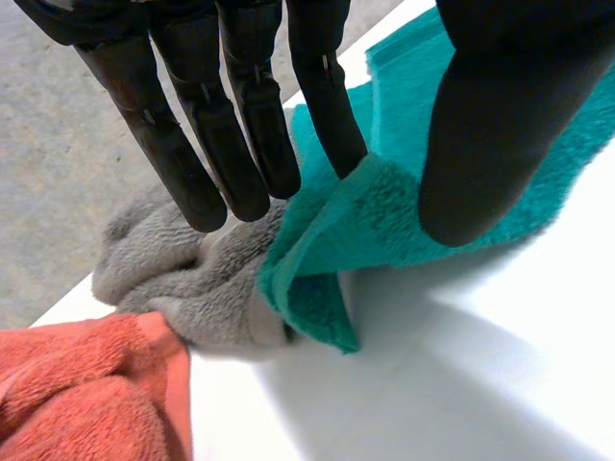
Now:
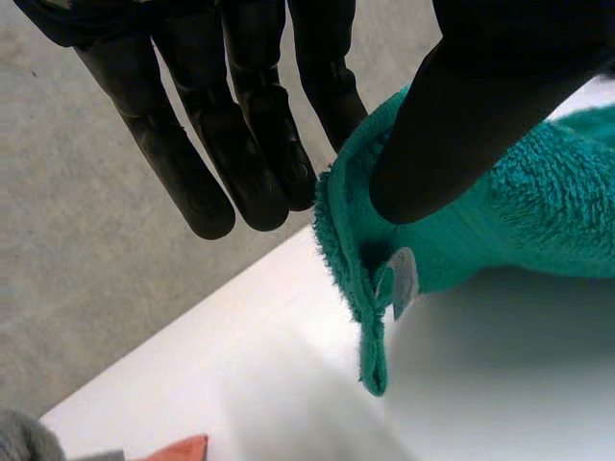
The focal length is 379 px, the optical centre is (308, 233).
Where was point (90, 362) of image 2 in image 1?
[42, 294]
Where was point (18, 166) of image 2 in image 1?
out of view
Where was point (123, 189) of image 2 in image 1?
[38, 114]
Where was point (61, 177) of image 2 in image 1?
out of view
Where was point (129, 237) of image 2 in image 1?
[56, 164]
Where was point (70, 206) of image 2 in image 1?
out of view
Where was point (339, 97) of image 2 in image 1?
moved
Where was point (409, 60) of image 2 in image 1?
out of view
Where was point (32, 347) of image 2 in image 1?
out of view
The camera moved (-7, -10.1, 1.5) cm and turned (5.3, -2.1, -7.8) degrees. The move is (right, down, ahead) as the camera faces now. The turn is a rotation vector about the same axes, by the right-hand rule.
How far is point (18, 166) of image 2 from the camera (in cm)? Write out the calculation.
Same point in image 1: out of view, so can't triangulate
Depth by eye ≈ 47.1 cm
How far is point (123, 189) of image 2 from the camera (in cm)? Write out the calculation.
Same point in image 1: (38, 114)
Lens distortion: small
With the camera's turn undone = (38, 114) rotated by (-5.3, 2.1, 7.8) degrees = (81, 121)
Parallax in y = 121 − 189 = -68 px
Pixels from centre = 121 − 233 = -112 px
Depth = (focal length × move down − pixels from centre × move ahead) / parallax = (379 × (-10.1) − (-112) × 1.5) / (-68) = (-3827.9 − (-168)) / (-68) = -3659.9 / (-68) = 53.8 cm
